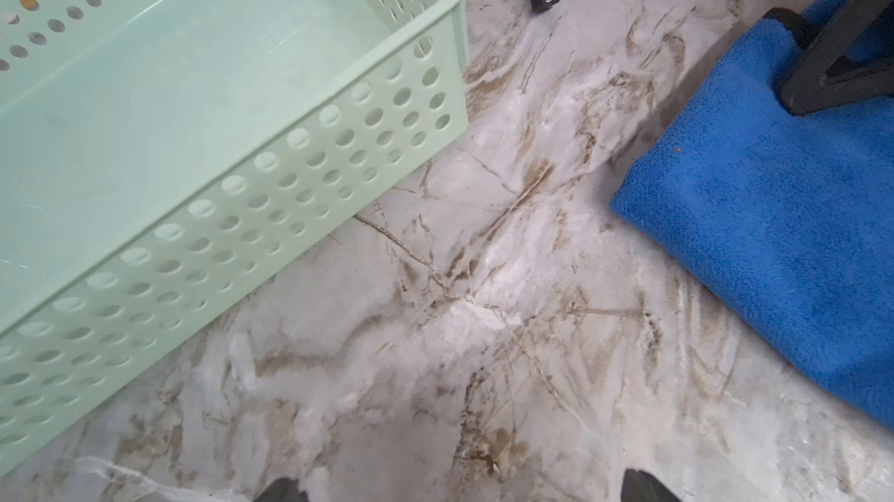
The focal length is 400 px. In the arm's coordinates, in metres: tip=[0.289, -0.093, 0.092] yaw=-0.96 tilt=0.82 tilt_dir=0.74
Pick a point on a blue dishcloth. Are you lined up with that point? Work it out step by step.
Blue dishcloth: at (855, 220)
Spot straight below the gripper: (492, 457)
Error right in the image ≈ 0.157 m
Error up in the image ≈ 0.088 m
Image right, in the arm's axes = (cos(yaw), sin(yaw)) = (cos(-0.96), sin(-0.96)) = (0.574, -0.819)
Image up, in the arm's axes = (-sin(yaw), cos(yaw)) = (0.819, 0.574)
Move = error right * image right + error up * image up = 0.157 * (0.574, -0.819) + 0.088 * (0.819, 0.574) = (0.162, -0.078) m
Target = tip + move = (0.289, -0.093) + (0.162, -0.078) = (0.451, -0.171) m
Length of the move = sqrt(0.162^2 + (-0.078)^2) = 0.180 m
Lined up (within 0.02 m)? 0.180 >= 0.02, so no
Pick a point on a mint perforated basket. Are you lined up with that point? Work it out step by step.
Mint perforated basket: at (182, 75)
Spot straight below the gripper: (492, 457)
Error right in the image ≈ -0.197 m
Error up in the image ≈ 0.212 m
Image right, in the arm's axes = (cos(yaw), sin(yaw)) = (cos(-0.96), sin(-0.96)) = (0.574, -0.819)
Image up, in the arm's axes = (-sin(yaw), cos(yaw)) = (0.819, 0.574)
Move = error right * image right + error up * image up = -0.197 * (0.574, -0.819) + 0.212 * (0.819, 0.574) = (0.061, 0.283) m
Target = tip + move = (0.289, -0.093) + (0.061, 0.283) = (0.350, 0.190) m
Length of the move = sqrt(0.061^2 + 0.283^2) = 0.289 m
Lined up (within 0.02 m)? 0.289 >= 0.02, so no
